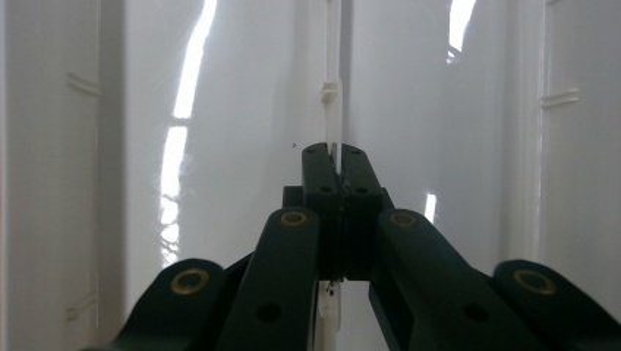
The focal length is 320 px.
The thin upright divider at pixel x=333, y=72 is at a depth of 0.17 m.
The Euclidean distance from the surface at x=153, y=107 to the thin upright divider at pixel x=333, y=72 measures 0.10 m.
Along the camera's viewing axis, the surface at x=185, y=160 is 0.17 m out.
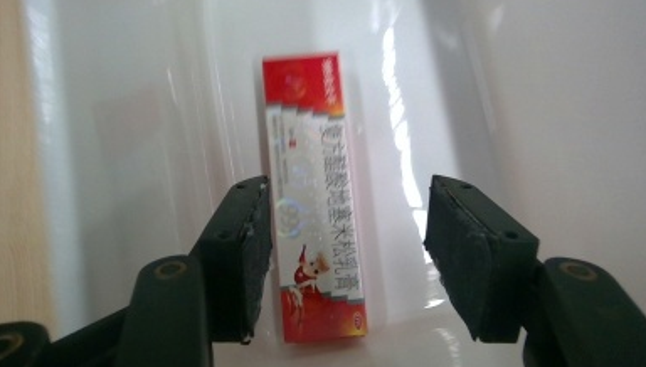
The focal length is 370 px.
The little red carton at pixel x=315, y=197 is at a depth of 0.18 m.
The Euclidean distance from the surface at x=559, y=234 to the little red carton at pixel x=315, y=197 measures 0.14 m.
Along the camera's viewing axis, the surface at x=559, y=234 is 0.21 m out.
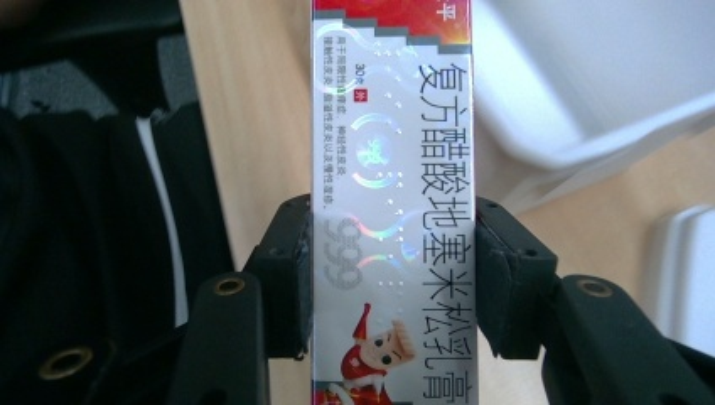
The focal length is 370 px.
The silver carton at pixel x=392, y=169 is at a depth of 0.09 m.
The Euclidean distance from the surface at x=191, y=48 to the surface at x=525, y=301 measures 0.35 m.
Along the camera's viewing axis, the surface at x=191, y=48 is 0.33 m out.
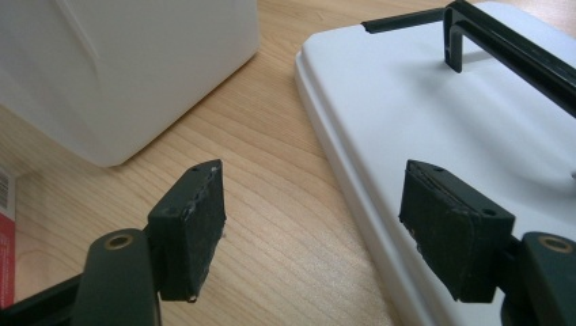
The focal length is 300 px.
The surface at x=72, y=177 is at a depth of 0.18 m.
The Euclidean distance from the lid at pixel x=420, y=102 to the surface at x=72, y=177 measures 0.21 m.
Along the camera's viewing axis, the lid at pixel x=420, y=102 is 0.16 m out.
